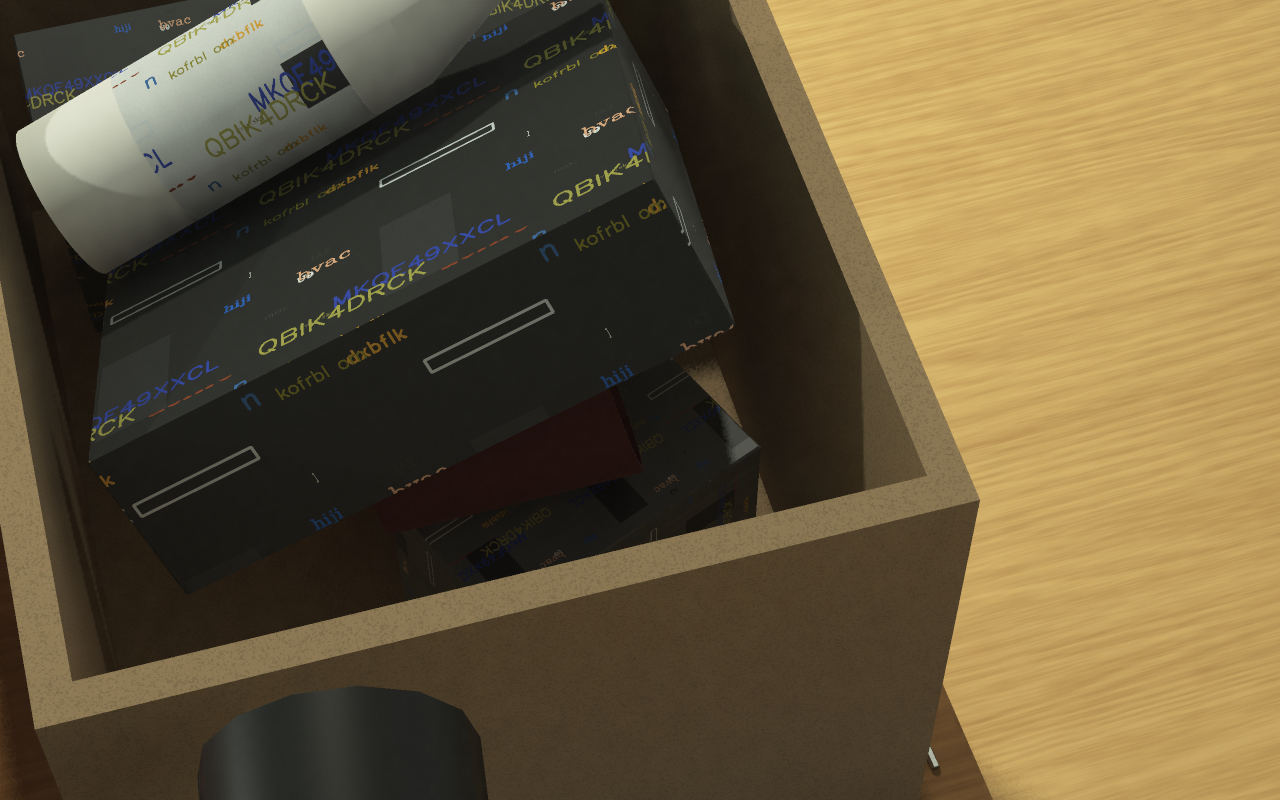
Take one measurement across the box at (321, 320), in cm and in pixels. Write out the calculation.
Real size ≈ 23.3 cm
Edges: (91, 434), (678, 145)
Size in the image = sqrt((678 - 91)^2 + (434 - 145)^2) = 654 px
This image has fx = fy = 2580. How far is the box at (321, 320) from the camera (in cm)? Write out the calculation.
Depth = focal length * real size / size in the image = 2580 * 23.3 / 654 = 91.9 cm
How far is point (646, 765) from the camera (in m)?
0.903
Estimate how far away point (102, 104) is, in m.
0.912
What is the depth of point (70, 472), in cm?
100.9
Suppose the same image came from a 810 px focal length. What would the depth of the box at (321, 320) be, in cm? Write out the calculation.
Depth = focal length * real size / size in the image = 810 * 23.3 / 654 = 28.9 cm
